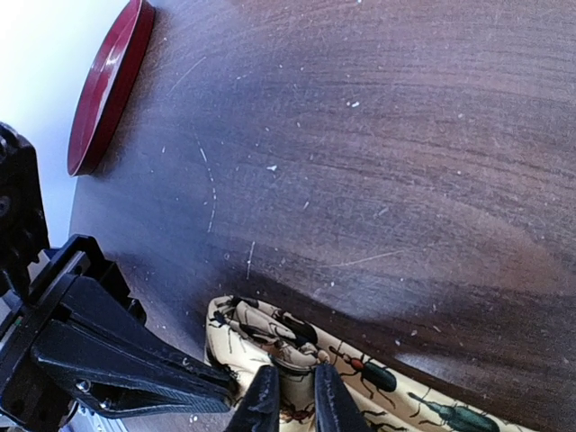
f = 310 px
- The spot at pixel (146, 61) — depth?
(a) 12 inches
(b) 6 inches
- (a) 12 inches
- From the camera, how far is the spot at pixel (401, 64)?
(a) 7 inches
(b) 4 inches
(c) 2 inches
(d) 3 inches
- (b) 4 inches
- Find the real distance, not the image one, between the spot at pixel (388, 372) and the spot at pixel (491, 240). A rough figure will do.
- 2 inches
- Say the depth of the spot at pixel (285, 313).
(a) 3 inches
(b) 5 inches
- (b) 5 inches
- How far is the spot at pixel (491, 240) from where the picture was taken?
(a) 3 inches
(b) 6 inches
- (a) 3 inches
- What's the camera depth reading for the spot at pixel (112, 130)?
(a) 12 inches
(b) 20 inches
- (a) 12 inches
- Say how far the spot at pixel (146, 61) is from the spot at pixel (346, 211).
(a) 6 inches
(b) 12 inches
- (b) 12 inches
